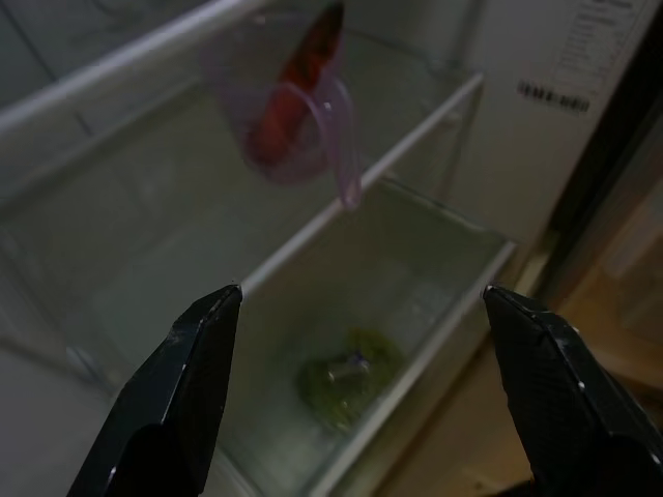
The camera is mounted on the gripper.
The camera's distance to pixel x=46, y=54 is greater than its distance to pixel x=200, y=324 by 312 millimeters.
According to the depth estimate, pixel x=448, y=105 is 429 millimeters from the camera.
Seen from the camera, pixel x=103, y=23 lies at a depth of 413 millimeters.
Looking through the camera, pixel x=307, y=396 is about 665 millimeters away.
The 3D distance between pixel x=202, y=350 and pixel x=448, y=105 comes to 416 millimeters.
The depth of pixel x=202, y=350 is 77 millimeters.
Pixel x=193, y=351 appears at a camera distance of 74 millimeters.
